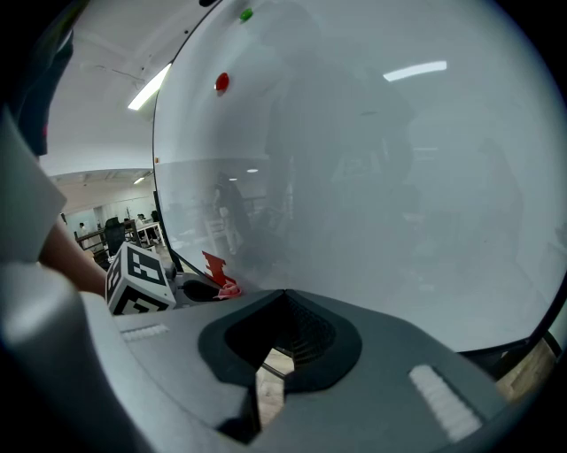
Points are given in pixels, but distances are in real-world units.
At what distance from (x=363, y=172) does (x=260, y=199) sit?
118 millimetres

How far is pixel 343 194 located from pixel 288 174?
0.06m

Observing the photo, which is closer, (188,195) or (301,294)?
(301,294)

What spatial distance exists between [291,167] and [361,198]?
0.241ft

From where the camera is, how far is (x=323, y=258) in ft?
0.45

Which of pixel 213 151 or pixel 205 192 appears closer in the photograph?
pixel 213 151

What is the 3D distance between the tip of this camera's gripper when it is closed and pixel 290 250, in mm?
57

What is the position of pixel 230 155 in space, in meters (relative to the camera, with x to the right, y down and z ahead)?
(-0.079, -0.097, 0.171)

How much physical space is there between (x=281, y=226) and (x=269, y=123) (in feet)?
0.39

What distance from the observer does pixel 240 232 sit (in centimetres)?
19.9

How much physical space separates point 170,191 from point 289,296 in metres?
0.50

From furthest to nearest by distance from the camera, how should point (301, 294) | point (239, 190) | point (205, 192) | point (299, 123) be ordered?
point (205, 192) → point (239, 190) → point (299, 123) → point (301, 294)

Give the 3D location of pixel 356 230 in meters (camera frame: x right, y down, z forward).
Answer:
(0.064, 0.006, 0.114)

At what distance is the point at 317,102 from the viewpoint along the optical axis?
0.10m

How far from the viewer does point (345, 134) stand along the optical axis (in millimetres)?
100

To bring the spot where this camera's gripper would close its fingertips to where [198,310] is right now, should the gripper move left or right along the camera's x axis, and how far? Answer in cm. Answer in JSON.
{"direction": "left", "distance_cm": 4.4}

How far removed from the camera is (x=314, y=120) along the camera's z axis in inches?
4.24

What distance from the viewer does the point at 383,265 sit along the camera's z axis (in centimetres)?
10.7

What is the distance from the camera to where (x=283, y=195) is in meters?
0.14

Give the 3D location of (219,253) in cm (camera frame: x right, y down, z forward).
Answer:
(-13.5, 6.1, 25.1)

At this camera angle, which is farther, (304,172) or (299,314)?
(304,172)

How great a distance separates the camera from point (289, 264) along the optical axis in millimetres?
166

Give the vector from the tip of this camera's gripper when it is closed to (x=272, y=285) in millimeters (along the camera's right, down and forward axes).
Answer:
(-14, 42, 87)

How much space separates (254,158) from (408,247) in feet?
0.65

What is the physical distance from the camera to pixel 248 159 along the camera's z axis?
6.18 inches

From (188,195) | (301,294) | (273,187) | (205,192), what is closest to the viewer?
(301,294)

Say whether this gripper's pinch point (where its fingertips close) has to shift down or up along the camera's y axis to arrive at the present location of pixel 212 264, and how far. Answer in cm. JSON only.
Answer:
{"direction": "down", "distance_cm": 4.6}
